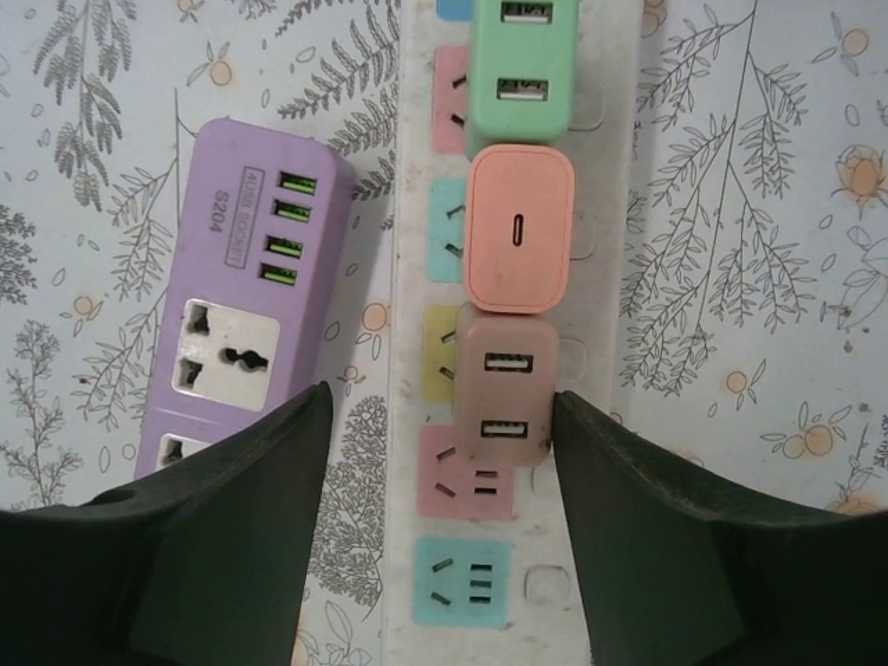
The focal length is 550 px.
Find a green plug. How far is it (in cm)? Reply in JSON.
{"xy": [519, 71], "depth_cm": 13.2}
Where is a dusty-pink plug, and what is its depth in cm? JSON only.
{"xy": [505, 397], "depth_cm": 14.3}
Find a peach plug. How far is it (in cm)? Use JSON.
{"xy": [519, 231], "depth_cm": 14.1}
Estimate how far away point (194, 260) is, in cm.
18.5
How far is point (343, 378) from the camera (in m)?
0.220
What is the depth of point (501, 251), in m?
0.141
